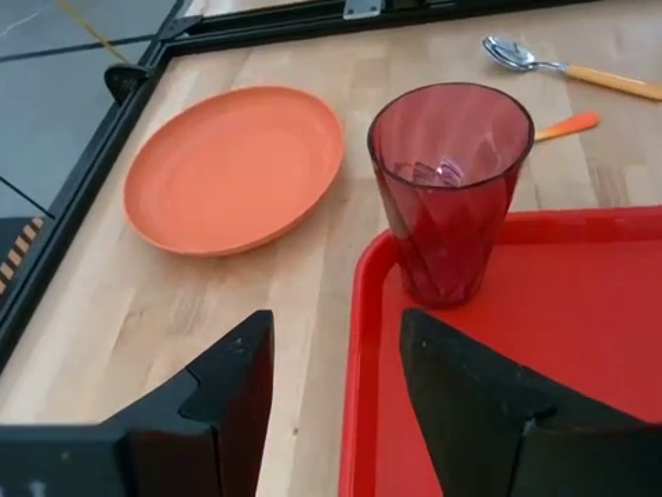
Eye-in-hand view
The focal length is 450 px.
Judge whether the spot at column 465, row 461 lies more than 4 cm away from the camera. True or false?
True.

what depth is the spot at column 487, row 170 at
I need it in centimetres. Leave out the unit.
29.4

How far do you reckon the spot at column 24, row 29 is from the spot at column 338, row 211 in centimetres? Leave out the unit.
412.3

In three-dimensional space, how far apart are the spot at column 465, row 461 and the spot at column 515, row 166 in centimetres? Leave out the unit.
19.8

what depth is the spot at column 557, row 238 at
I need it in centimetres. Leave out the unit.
38.6

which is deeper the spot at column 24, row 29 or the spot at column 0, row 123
spot at column 24, row 29

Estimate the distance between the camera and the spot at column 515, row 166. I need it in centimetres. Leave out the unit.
24.1

